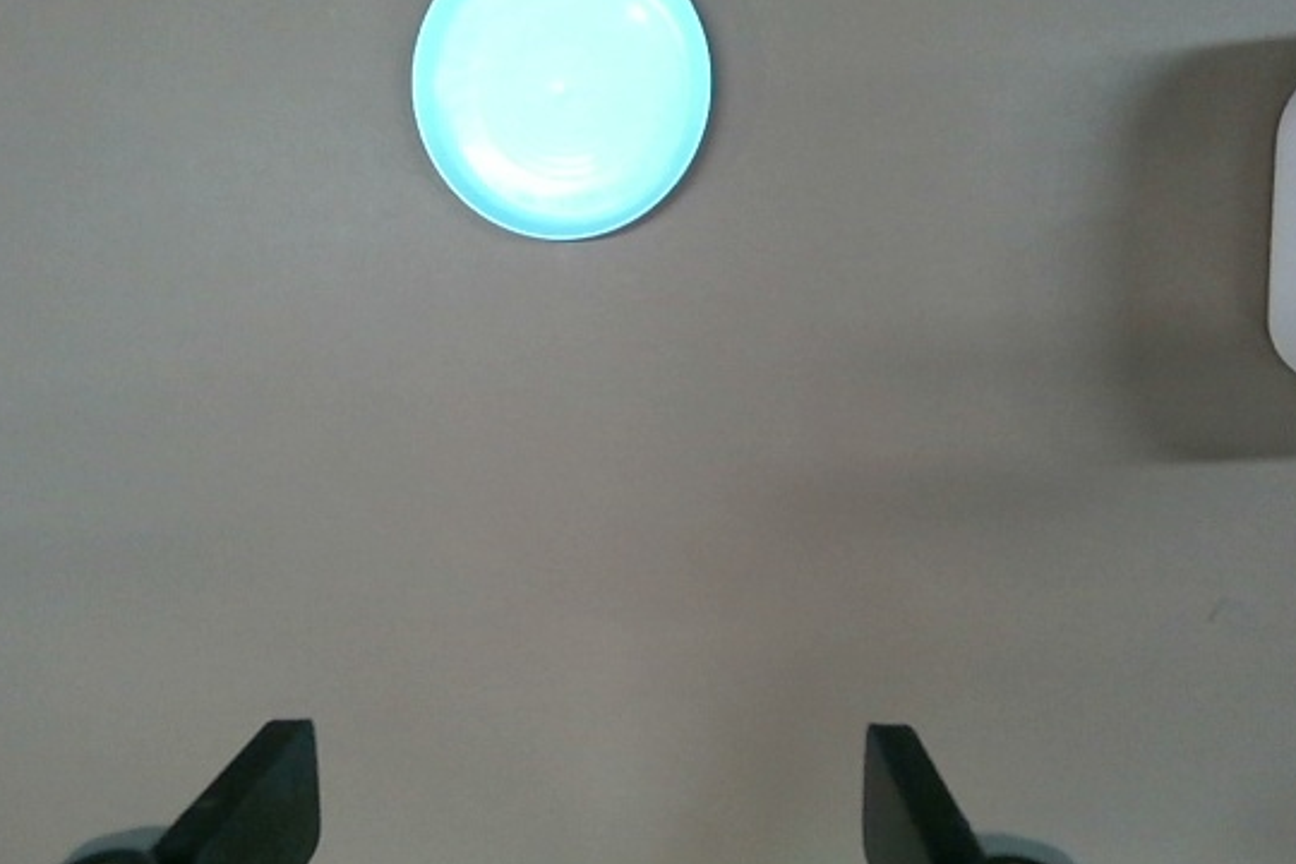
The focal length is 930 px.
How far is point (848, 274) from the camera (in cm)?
59.4
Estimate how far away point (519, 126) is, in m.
0.584
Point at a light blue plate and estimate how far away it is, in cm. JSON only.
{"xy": [562, 54], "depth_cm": 57.5}
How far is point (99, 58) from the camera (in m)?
0.600
